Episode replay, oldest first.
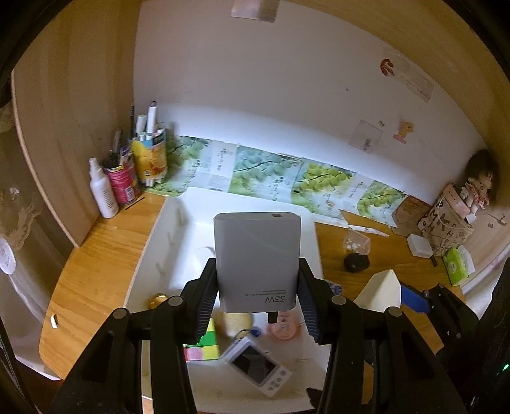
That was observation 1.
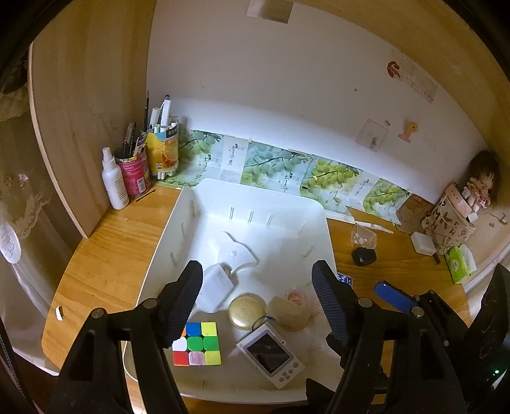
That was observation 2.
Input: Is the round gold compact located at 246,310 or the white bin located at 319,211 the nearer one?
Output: the round gold compact
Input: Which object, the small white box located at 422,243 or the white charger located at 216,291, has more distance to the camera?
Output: the small white box
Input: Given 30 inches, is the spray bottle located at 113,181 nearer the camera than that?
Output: yep
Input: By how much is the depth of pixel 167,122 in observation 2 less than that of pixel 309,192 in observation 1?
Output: 6.5 inches
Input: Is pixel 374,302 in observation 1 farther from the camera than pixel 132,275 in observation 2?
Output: nope
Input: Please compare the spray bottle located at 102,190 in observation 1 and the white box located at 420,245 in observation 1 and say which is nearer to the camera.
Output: the spray bottle
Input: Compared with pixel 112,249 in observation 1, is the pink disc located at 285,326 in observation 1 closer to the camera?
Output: yep
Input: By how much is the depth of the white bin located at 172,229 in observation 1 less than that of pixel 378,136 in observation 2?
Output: 2.5 inches
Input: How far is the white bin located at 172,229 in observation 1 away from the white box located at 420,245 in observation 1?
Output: approx. 26.1 inches
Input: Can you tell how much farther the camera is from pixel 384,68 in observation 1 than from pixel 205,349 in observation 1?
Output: approx. 2.9 inches
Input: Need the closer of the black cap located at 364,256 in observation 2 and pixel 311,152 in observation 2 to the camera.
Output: the black cap located at 364,256 in observation 2
